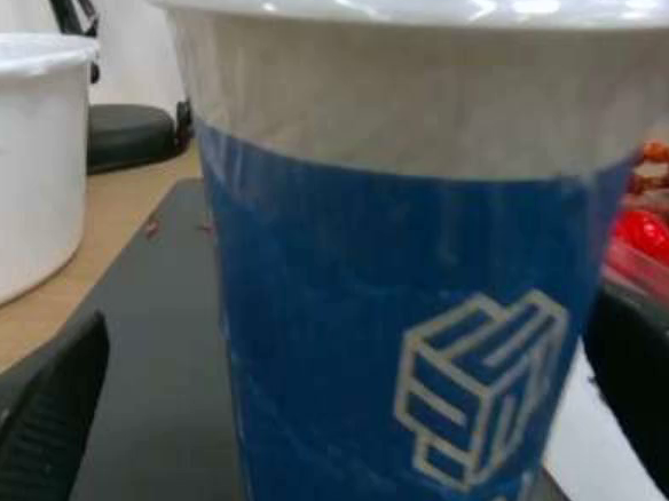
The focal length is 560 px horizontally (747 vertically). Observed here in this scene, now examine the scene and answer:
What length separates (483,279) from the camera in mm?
75

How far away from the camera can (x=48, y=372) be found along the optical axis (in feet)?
0.297

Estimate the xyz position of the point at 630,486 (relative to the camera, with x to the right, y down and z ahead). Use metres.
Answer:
(0.089, 0.054, 0.176)

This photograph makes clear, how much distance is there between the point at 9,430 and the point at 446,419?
0.212 feet

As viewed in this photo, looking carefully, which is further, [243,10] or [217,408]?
[217,408]

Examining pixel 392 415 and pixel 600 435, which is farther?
pixel 600 435

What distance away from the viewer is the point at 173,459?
0.183 meters

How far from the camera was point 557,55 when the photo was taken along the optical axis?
62 mm

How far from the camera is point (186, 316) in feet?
0.868

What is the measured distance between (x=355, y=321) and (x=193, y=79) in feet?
0.119

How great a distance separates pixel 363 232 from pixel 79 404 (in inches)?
2.55

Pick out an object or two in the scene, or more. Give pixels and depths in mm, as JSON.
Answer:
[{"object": "cup", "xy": [414, 302], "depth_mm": 76}]

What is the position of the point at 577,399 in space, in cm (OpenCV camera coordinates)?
(8.8, 4.1, 21.0)

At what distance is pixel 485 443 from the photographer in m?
0.088

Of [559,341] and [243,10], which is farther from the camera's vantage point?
[559,341]

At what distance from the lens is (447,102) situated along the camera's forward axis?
2.51 inches

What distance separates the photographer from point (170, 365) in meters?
0.230
